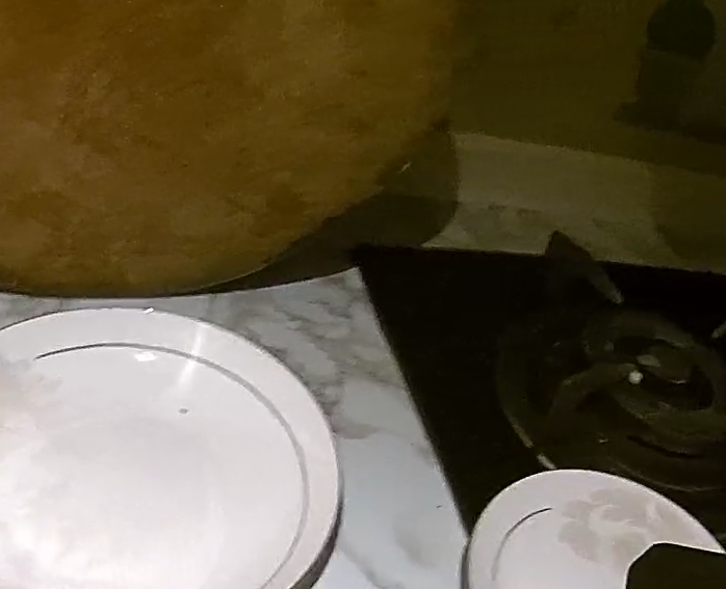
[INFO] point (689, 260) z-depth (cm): 75.1
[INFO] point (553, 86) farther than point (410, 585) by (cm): 30.0
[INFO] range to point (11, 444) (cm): 33.0
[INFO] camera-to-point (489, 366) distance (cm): 46.9
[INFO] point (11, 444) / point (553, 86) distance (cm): 50.5
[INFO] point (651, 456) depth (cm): 41.4
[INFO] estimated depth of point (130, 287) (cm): 45.4
